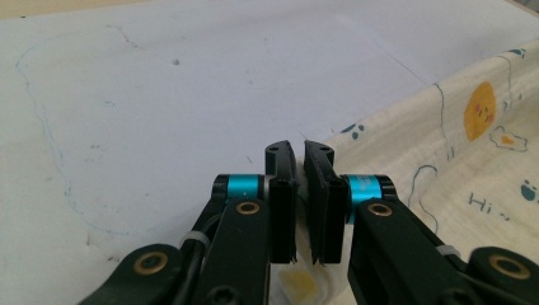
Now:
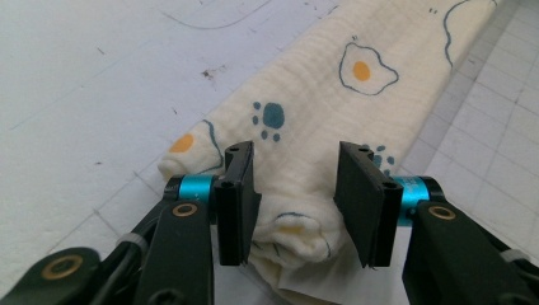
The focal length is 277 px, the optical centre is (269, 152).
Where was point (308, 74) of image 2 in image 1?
hidden
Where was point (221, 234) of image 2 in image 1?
on the gripper
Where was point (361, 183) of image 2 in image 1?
on the gripper
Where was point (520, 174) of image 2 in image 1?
out of view
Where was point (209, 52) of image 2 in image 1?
hidden
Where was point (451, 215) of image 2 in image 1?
on the gripper
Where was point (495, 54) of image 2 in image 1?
out of view
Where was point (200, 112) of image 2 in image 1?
hidden
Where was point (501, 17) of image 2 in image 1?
out of view
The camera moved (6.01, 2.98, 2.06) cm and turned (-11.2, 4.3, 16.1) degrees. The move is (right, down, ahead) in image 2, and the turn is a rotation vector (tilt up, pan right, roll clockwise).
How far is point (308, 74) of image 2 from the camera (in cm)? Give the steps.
Same point in image 1: hidden, so can't triangulate
Estimated depth ≈ 10.6 cm
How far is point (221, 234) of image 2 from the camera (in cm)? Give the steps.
Same point in image 1: it moves with the camera, so can't triangulate
Estimated depth ≈ 7.1 cm
